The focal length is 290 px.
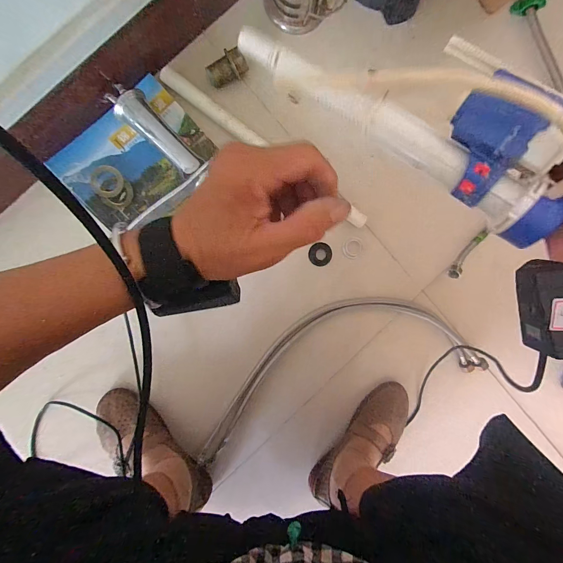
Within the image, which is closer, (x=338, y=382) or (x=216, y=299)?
(x=216, y=299)

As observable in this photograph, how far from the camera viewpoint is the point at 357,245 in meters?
0.51

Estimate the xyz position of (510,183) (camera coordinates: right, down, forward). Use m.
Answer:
(0.194, -0.083, 0.232)

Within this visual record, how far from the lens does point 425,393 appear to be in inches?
22.01

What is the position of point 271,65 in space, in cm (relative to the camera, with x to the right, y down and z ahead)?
(-0.9, -23.0, 30.0)

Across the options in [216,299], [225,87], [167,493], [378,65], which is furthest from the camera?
[378,65]

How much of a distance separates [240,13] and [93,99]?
277mm

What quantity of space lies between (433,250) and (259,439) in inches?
18.94

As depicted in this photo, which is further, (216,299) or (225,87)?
(225,87)

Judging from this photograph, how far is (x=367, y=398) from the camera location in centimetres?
53.8

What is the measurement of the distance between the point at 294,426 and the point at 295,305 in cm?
22.8

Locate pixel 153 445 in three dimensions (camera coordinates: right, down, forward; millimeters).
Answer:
(-201, 259, 474)

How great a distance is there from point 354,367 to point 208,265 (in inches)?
17.54

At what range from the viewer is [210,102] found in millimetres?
466

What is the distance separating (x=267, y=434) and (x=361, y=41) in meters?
0.73

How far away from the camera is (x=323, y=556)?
9.62 inches

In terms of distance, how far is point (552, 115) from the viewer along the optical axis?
17.1 cm

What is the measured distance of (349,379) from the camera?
549mm

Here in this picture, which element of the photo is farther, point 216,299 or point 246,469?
point 246,469

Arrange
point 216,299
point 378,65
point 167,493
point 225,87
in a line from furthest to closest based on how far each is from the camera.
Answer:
1. point 378,65
2. point 225,87
3. point 167,493
4. point 216,299

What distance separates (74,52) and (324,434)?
70.4cm

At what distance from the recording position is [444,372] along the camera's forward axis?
554 millimetres

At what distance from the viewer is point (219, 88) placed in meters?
0.46
